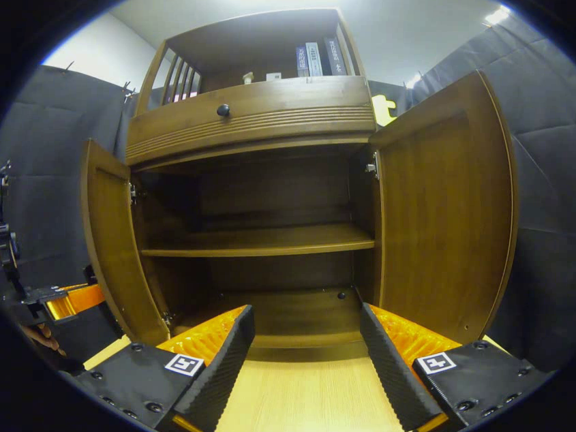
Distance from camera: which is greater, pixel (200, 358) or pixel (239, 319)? Pixel (239, 319).
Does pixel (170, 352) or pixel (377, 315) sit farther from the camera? Pixel (377, 315).
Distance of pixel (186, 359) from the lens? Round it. 0.06 m.
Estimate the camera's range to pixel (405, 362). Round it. 0.06 m.
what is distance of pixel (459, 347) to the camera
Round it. 0.05 m.
